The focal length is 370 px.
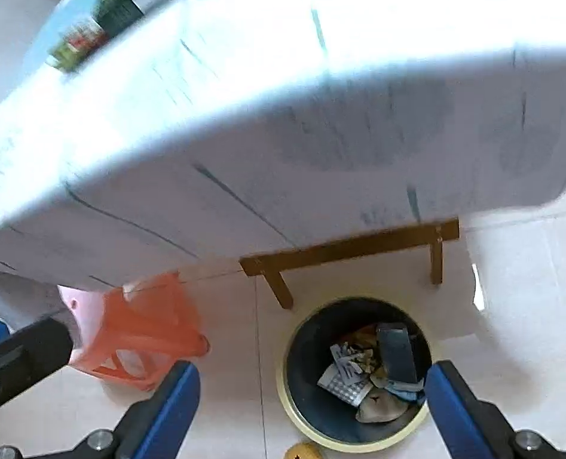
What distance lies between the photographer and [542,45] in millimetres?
112

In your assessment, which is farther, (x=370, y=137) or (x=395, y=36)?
(x=370, y=137)

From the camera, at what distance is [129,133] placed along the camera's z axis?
17.9 cm

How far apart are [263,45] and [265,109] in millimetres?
41

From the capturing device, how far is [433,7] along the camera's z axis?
13.7 cm

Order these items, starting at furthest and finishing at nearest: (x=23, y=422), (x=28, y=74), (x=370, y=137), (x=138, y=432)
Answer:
(x=23, y=422), (x=28, y=74), (x=370, y=137), (x=138, y=432)

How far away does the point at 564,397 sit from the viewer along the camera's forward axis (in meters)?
0.504

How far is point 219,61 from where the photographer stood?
17.3 cm

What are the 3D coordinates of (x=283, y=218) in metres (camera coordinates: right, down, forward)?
(0.000, -0.007, 0.238)

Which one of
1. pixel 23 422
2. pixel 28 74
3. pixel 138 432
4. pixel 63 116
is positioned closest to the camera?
pixel 138 432

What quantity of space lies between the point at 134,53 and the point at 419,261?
0.666 metres

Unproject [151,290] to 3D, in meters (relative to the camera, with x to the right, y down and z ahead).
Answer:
(-0.358, 0.159, 0.935)

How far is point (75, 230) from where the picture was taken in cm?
23.3

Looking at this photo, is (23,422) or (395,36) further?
(23,422)

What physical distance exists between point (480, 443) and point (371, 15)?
0.565 feet

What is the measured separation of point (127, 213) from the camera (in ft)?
0.715

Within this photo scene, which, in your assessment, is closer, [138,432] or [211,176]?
[138,432]

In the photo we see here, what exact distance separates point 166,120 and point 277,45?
6.5cm

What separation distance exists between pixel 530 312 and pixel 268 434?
0.616 meters

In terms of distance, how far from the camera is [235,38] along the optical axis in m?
0.176

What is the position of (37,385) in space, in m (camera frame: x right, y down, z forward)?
(-0.928, 0.541, 1.037)

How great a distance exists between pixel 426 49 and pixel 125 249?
0.245m

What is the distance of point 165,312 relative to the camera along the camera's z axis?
88.6 cm
